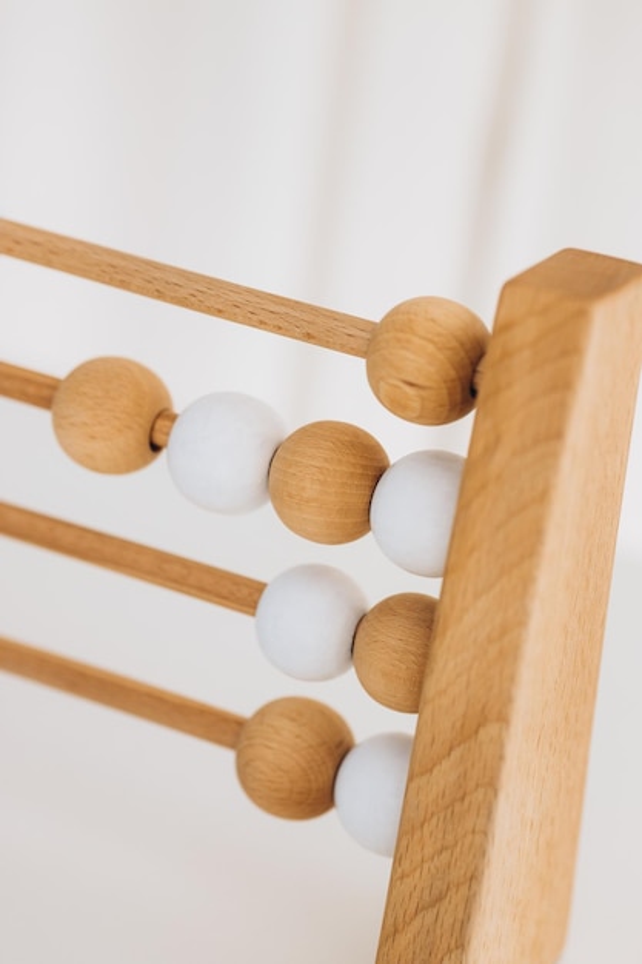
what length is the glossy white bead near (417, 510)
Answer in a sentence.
I'd put the glossy white bead near (417, 510) at 23 mm.
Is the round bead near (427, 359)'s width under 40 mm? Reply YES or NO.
YES
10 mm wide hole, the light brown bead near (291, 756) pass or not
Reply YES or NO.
NO
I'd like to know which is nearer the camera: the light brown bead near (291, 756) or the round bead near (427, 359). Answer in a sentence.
The round bead is closer to the camera.
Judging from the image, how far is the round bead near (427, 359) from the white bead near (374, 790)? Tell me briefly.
Estimated: 95 mm.
